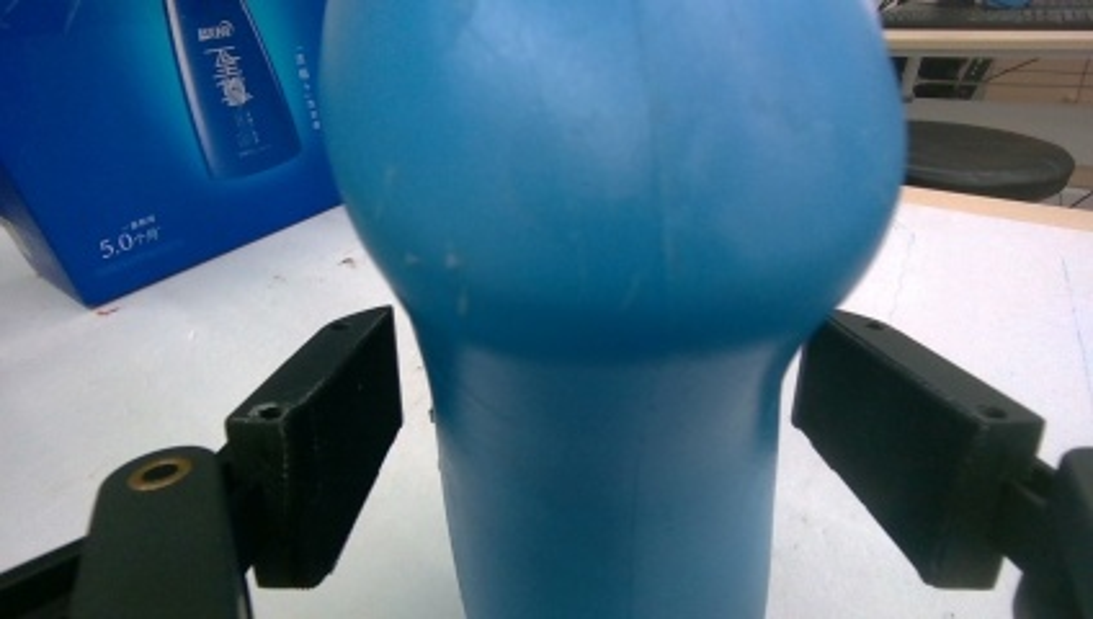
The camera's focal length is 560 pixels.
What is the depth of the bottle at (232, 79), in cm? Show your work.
True size ≈ 5.6 cm
Endpoints: (186, 94), (272, 67)
Size in the image = √((272 - 186)² + (94 - 67)²) = 90 px
Depth = focal length × true size / size in the image = 560 × 5.6 / 90 = 34.8 cm
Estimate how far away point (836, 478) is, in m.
0.193
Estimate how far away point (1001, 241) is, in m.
0.327
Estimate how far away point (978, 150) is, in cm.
87.7
